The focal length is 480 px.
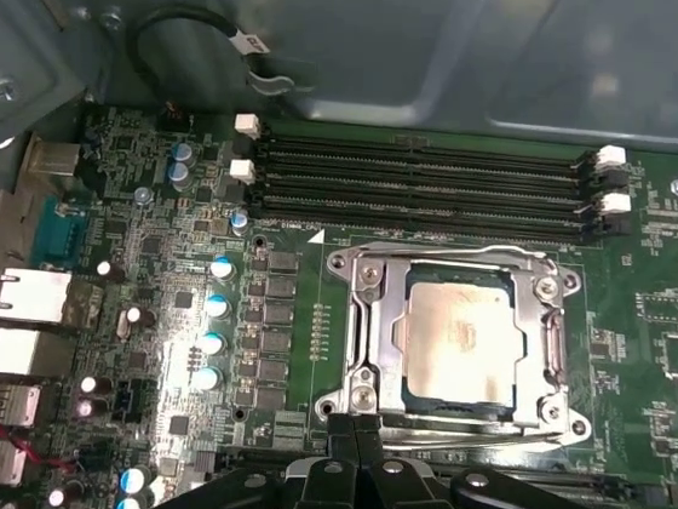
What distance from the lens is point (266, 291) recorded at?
0.182m

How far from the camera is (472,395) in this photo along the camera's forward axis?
0.175 metres

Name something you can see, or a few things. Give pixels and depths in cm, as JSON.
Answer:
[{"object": "cover", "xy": [549, 342], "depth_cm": 18.5}, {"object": "cpu", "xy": [459, 345], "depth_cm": 17.9}]

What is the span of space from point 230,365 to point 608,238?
0.163 m

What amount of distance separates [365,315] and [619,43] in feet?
0.411

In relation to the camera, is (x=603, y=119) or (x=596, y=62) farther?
(x=603, y=119)

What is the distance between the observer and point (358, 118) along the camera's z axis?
21.0cm

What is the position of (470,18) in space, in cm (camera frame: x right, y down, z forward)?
(4.1, -7.4, 15.1)

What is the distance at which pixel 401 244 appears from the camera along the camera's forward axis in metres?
0.195

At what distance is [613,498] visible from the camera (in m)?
0.169

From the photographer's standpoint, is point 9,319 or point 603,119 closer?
point 9,319

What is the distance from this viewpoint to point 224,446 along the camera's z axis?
0.564 feet

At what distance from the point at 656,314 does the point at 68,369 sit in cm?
22.9

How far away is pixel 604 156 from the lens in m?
0.196

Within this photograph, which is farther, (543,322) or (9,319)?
(543,322)

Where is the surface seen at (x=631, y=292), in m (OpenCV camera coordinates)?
(0.119, 0.016, 0.198)

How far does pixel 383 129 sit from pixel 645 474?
167mm

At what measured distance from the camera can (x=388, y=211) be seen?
197 millimetres
